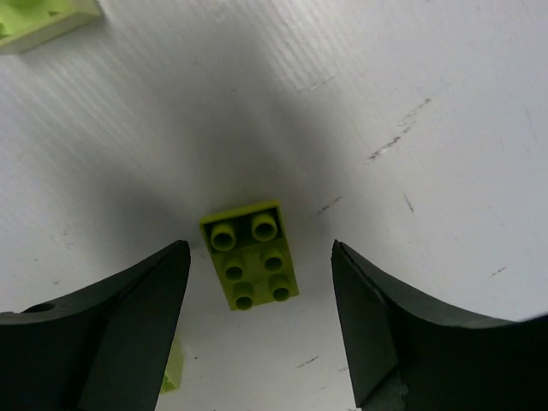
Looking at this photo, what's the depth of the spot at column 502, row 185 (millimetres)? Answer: 156 millimetres.
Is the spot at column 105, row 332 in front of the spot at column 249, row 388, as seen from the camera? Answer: Yes.
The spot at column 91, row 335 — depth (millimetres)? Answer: 69 millimetres.
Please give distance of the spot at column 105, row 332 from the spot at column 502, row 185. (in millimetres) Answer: 171 millimetres.
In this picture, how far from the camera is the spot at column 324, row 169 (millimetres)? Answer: 142 millimetres.
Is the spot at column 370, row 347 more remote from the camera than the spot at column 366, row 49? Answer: No.
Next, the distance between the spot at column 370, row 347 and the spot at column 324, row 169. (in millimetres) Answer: 75 millimetres.
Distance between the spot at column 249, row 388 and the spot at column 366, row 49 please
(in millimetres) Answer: 194 millimetres.
